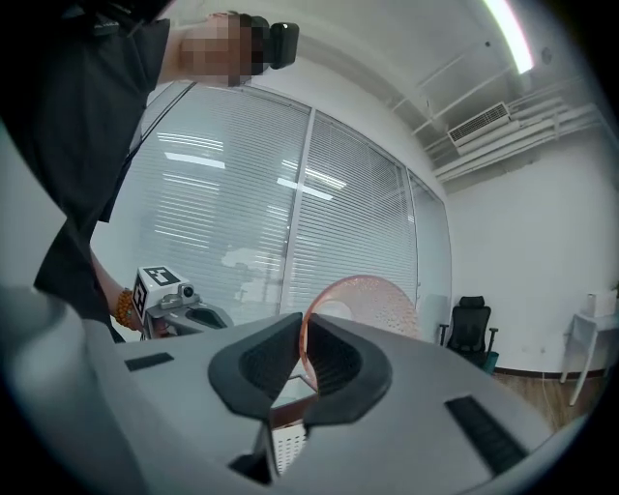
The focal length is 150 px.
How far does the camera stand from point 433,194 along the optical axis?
1537mm

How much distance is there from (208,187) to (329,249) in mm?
662

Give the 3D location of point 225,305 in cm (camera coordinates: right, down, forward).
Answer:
(-34.0, 25.6, 53.2)

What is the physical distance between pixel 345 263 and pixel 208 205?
738 mm

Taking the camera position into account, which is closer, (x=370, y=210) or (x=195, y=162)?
(x=195, y=162)

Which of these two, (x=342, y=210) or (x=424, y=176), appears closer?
(x=342, y=210)

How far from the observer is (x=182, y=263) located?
0.48m

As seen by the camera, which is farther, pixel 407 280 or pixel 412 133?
pixel 412 133

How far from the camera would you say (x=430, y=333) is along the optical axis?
113.0cm

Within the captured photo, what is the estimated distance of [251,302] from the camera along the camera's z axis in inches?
22.68

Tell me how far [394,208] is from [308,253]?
84.3cm

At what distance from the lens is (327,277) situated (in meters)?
0.73

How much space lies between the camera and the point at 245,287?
575 millimetres

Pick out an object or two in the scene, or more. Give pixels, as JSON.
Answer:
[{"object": "pink cup", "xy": [372, 302]}]

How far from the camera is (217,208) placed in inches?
22.54

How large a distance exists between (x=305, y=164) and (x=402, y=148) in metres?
1.45

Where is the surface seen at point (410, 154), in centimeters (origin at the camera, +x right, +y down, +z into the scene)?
(127.1, -111.8, 142.9)

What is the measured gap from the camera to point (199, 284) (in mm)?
503
